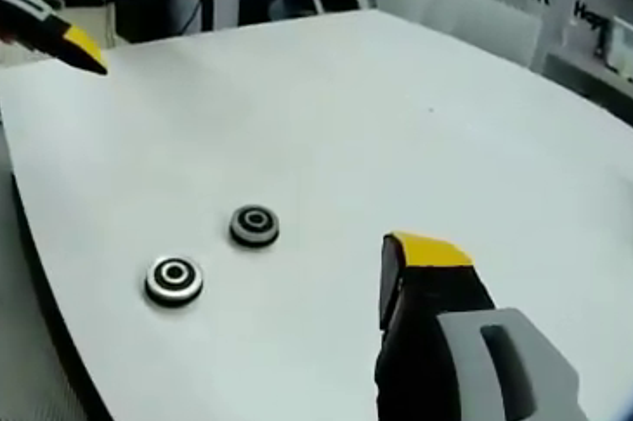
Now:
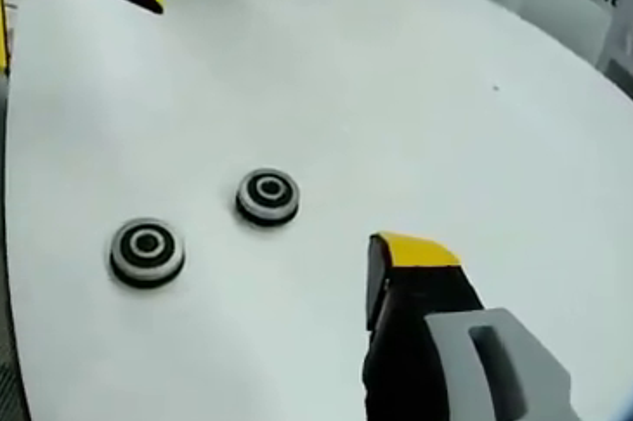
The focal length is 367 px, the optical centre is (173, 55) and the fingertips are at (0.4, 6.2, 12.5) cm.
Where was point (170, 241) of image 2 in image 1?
[191, 269]
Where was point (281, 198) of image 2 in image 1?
[265, 225]
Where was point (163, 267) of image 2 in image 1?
[189, 289]
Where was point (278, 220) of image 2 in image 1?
[265, 242]
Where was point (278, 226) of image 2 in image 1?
[265, 247]
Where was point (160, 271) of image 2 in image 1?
[187, 293]
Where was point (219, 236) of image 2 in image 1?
[222, 260]
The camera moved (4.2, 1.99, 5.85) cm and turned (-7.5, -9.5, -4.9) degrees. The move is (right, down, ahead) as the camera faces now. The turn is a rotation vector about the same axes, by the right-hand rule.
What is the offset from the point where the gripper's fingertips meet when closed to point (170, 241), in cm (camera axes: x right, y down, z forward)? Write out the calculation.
Match in image 1: (191, 269)
Lens distortion: large, but it has little effect on this depth
Without the rotation = (191, 269) rotated by (7.5, 9.5, 4.9) degrees = (234, 215)
Disparity in x = 234 - 170 = 64 px
Pixels from centre = 234 - 173 = 61 px
Depth = (focal length · move right - pixels from centre · move ahead) / disparity = (367 · 4.2 - 61 · 5.85) / 64 = (1541.4 - 356.85) / 64 = 1184.55 / 64 = 18.5 cm
Right of the camera ≈ -0.1 cm
Down from the camera ≈ 10.4 cm
Offset = (right, down, depth) - fingertips = (-0.1, 10.4, 18.5) - (0.4, 6.2, 12.5) = (-0.5, 4.2, 6.0) cm
Would the fingertips close on that exact spot? no
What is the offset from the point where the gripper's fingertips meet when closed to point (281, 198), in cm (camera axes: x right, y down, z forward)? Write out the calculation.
Match in image 1: (265, 225)
Lens distortion: large, but it has little effect on this depth
Without the rotation = (265, 225) rotated by (7.5, 9.5, 4.9) degrees = (313, 187)
Disparity in x = 313 - 281 = 32 px
Pixels from centre = 313 - 173 = 140 px
Depth = (focal length · move right - pixels from centre · move ahead) / disparity = (367 · 4.2 - 140 · 5.85) / 32 = (1541.4 - 819) / 32 = 722.4 / 32 = 22.6 cm
Right of the camera ≈ 7.2 cm
Down from the camera ≈ 9.6 cm
Offset = (right, down, depth) - fingertips = (7.2, 9.6, 22.6) - (0.4, 6.2, 12.5) = (6.8, 3.4, 10.1) cm
Would the fingertips close on that exact spot? no
